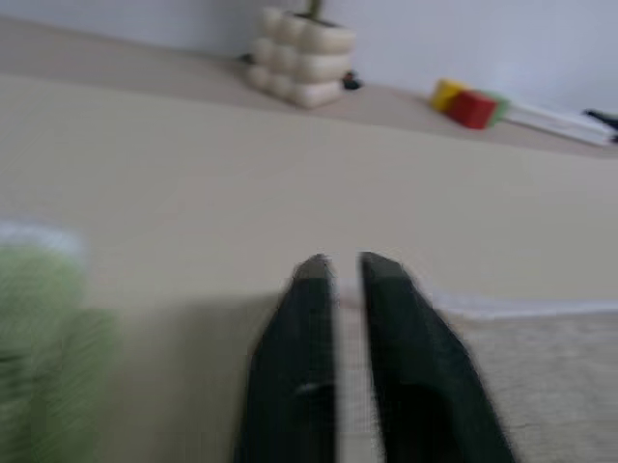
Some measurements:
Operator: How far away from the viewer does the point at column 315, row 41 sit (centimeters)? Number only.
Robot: 37.2
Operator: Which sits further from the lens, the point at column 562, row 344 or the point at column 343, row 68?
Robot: point at column 343, row 68
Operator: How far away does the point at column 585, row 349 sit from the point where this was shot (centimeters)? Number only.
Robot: 17.4
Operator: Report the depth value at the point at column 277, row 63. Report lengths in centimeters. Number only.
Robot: 39.5
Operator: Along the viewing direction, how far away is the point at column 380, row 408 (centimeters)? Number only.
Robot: 6.8
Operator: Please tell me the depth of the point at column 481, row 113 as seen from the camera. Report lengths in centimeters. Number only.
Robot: 50.6
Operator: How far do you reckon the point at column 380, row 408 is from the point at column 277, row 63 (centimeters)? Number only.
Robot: 39.1
